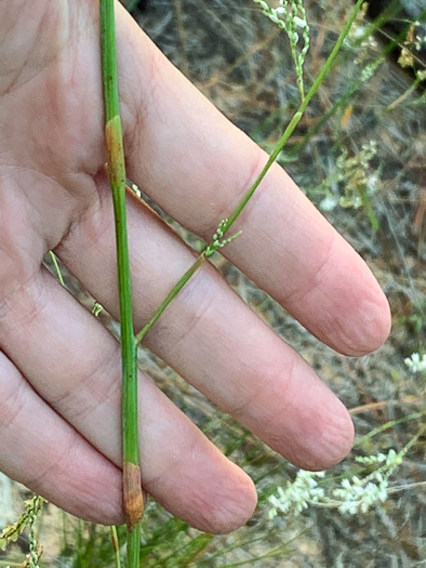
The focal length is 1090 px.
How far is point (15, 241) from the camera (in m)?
0.28
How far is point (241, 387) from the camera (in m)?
0.29
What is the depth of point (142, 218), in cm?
28.8
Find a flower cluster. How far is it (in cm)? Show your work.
Location: (342, 493)
Edge pixels: (270, 506), (401, 462)
Size in pixels = sqrt((401 - 270)^2 + (506 - 462)^2) = 138 px
Physical size ≈ 3.8 cm
Depth = focal length * physical size / size in pixels = 1090 * 3.8 / 138 = 30.0 cm
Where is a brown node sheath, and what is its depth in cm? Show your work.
Location: (115, 153)
Edge pixels: (112, 117), (117, 188)
Size in pixels = sqrt((117 - 112)^2 + (188 - 117)^2) = 71 px
Physical size ≈ 1.8 cm
Depth = focal length * physical size / size in pixels = 1090 * 1.8 / 71 = 27.6 cm
